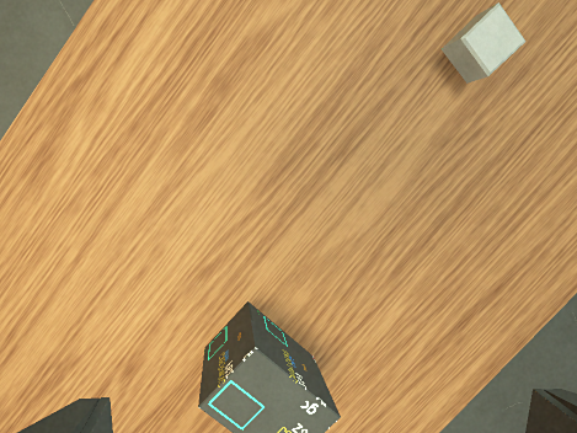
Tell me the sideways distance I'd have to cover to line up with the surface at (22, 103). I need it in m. 0.15 m left, more or less.
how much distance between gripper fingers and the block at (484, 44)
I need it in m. Approximately 0.24 m.
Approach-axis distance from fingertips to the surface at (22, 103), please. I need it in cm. 19 cm ahead.
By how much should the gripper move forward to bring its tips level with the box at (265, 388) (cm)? Around 12 cm to go.
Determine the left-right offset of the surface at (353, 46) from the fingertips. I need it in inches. Estimate: 2 in right.
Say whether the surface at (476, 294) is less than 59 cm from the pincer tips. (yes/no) Yes
